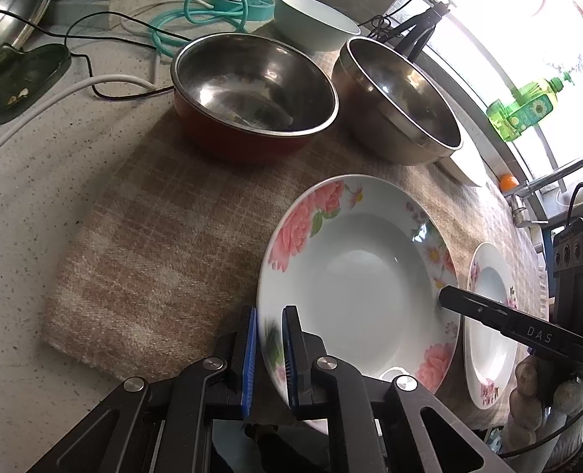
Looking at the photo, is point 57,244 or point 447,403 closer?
point 57,244

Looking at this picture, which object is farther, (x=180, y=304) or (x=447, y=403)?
(x=447, y=403)

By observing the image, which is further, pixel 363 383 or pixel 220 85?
pixel 220 85

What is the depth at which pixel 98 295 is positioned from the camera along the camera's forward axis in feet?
0.369

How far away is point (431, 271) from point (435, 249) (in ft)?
0.061

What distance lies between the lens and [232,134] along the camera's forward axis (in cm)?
12.4

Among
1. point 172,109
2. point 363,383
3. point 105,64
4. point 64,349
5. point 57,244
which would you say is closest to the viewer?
point 363,383

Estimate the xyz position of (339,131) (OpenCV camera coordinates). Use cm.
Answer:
(4.7, -10.0, 22.9)

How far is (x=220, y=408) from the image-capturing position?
0.203 feet

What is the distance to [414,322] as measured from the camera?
186mm

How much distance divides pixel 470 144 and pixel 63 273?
0.533 m

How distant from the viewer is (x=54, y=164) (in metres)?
0.140

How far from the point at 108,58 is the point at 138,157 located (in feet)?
0.644

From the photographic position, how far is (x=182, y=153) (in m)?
0.159

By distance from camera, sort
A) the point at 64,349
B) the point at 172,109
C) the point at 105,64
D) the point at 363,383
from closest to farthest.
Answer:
the point at 363,383, the point at 64,349, the point at 172,109, the point at 105,64

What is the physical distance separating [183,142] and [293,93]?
3.58 inches

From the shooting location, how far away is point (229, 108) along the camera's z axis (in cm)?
17.0

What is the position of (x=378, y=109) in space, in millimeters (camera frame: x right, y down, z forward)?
(65, -94, 167)

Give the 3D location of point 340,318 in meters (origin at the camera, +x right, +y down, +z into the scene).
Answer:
(0.033, 0.054, 0.164)

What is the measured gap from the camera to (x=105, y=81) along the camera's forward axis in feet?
0.402

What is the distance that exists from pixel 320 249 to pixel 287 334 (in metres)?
0.078

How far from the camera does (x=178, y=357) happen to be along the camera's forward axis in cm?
12.4
